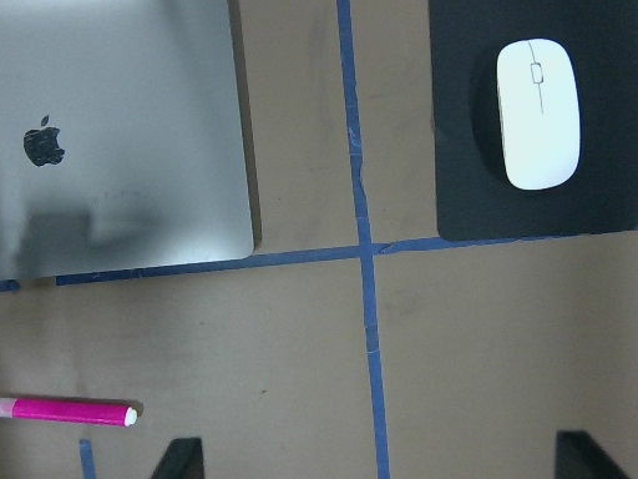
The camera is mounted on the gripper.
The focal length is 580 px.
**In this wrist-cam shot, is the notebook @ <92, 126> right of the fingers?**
No

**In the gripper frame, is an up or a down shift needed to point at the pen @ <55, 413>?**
Down

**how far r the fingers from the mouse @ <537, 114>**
33.5 centimeters

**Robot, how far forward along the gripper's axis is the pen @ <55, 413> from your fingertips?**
29.7 centimeters

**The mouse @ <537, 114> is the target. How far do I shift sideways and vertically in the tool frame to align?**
13.8 centimeters right, 11.9 centimeters up

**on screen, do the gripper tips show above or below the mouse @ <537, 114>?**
Below

